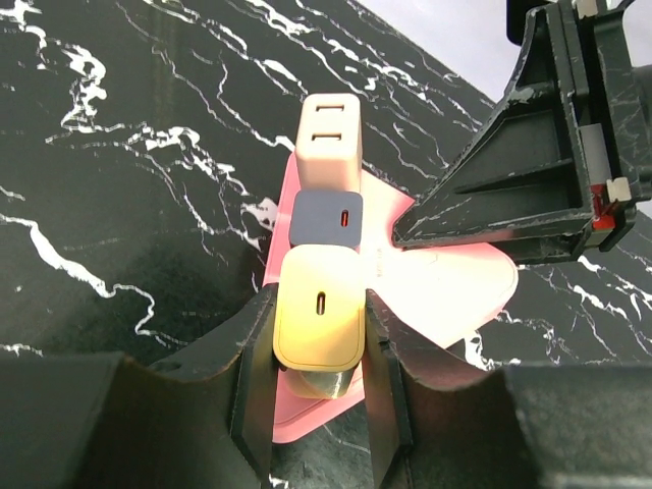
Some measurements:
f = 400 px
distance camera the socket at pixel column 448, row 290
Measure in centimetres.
17.9 centimeters

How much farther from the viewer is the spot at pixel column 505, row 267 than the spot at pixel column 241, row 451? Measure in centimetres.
10.1 centimeters

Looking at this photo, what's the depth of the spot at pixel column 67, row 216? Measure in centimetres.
19.0 centimeters

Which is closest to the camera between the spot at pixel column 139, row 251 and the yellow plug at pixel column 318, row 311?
the yellow plug at pixel column 318, row 311

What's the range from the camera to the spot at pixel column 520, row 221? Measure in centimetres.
16.3 centimeters

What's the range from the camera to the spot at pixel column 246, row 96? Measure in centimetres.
26.8 centimeters

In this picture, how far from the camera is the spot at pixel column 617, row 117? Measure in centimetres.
15.3 centimeters

